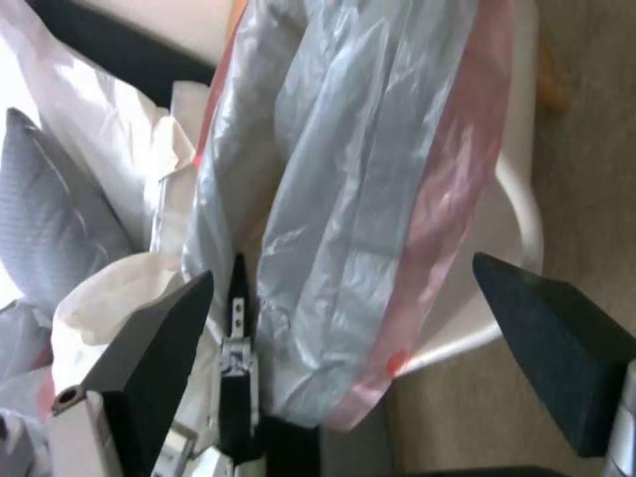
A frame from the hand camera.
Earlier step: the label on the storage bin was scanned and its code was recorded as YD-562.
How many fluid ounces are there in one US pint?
One US pint contains 16 US fluid ounces.

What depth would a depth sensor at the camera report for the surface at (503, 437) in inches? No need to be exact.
20 inches

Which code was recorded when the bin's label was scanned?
The recorded code was YD-562.

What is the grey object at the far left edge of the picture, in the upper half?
It looks like a grey cushion or pillow with a pale seam line.

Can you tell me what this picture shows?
A gripper with dark fingers is positioned over a shiny silvery plastic bag with a reddish band, which lies partly over a white, rounded-edged container on a brownish floor.

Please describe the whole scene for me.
The view looks past two dark gripper fingers toward a crinkled silver plastic bag with a reddish stripe, draped partly over a white container. On the left there is a bright jumble of whitish plastic-like material and a grey cushion. The right side is mostly plain brownish floor.

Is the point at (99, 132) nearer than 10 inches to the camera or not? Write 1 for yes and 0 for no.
0

